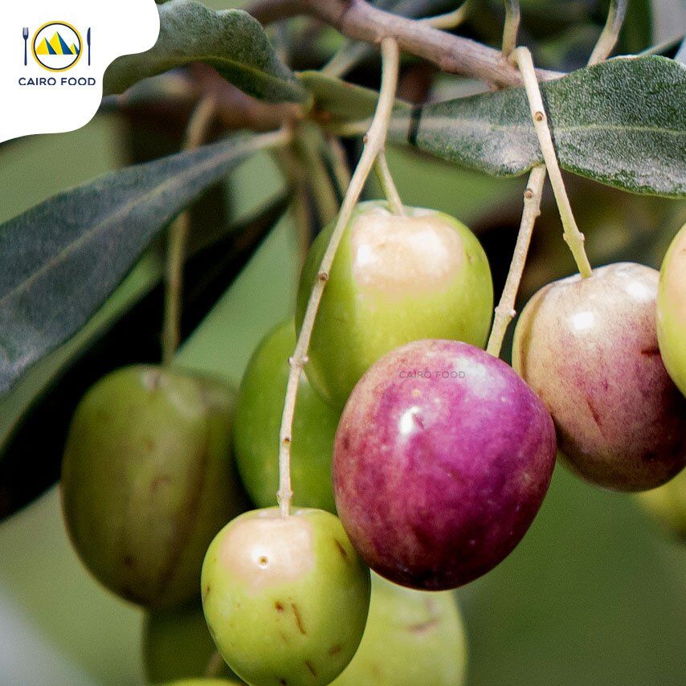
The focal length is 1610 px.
Which is nearest the camera out of the green olive at pixel (149, 481) and the purple olive at pixel (439, 463)?
=> the purple olive
would the purple olive at pixel (439, 463) be more than 1.4 inches across
=> no
Estimate the physical length of the olive stem at pixel (328, 260) from the picture.
=> 1.8 inches
